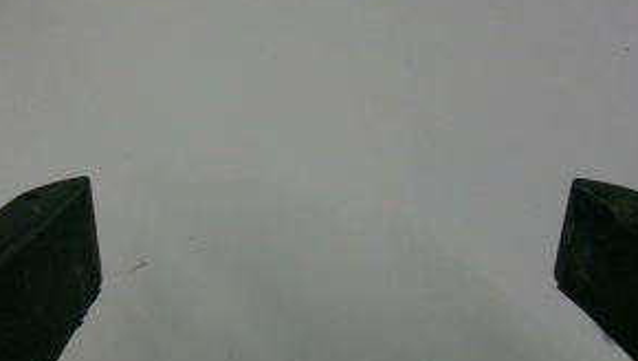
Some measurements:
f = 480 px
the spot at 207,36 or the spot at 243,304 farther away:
the spot at 207,36
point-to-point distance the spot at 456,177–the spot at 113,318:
13.6cm
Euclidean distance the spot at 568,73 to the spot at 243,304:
21.3cm
